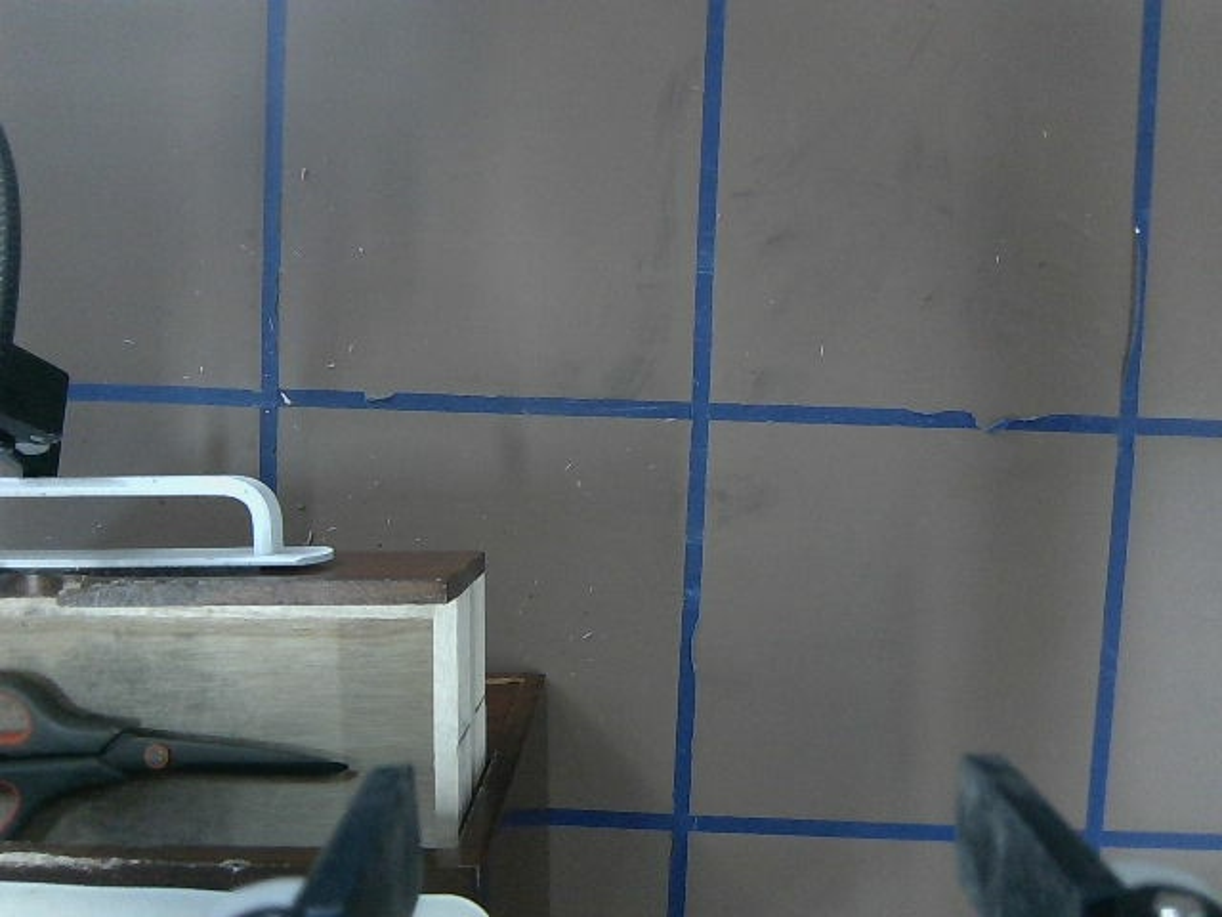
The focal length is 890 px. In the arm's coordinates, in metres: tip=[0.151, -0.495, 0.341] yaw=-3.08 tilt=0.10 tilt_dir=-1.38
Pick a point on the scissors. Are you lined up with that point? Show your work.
Scissors: pixel (62, 749)
Spot straight below the gripper: (650, 561)
Offset right in the picture ≈ -0.231 m
Offset up in the picture ≈ -0.049 m
Picture right, in the arm's axes = (cos(yaw), sin(yaw)) = (cos(-3.08), sin(-3.08)) = (-0.998, -0.062)
Picture up, in the arm's axes = (-sin(yaw), cos(yaw)) = (0.062, -0.998)
Move = offset right × picture right + offset up × picture up = -0.231 × (-0.998, -0.062) + (-0.049) × (0.062, -0.998) = (0.228, 0.063) m
New position = tip + move = (0.151, -0.495) + (0.228, 0.063) = (0.379, -0.432) m
Length of the move = √(0.228² + 0.063²) = 0.237 m
Lined up (within 0.02 m)? 0.237 ≥ 0.02, so no
